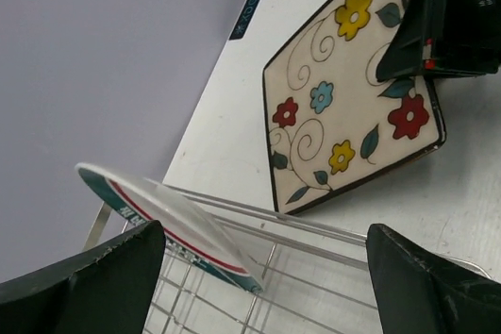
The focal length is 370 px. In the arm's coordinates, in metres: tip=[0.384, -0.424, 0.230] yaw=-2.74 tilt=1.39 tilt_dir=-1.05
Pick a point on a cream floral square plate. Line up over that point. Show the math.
Cream floral square plate: at (345, 101)
Spot straight below the gripper: (411, 307)
Offset right in the picture ≈ -0.020 m
Offset up in the picture ≈ 0.192 m
Picture right, in the arm's axes = (cos(yaw), sin(yaw)) = (cos(-2.74), sin(-2.74)) = (-0.920, -0.391)
Picture up, in the arm's axes = (-sin(yaw), cos(yaw)) = (0.391, -0.920)
Move = offset right × picture right + offset up × picture up = -0.020 × (-0.920, -0.391) + 0.192 × (0.391, -0.920) = (0.093, -0.169) m
Goal = tip + move = (0.384, -0.424) + (0.093, -0.169) = (0.477, -0.593) m
Length of the move = √(0.093² + (-0.169)²) = 0.193 m
Lined up before moving (within 0.02 m)? 0.193 ≥ 0.02, so no
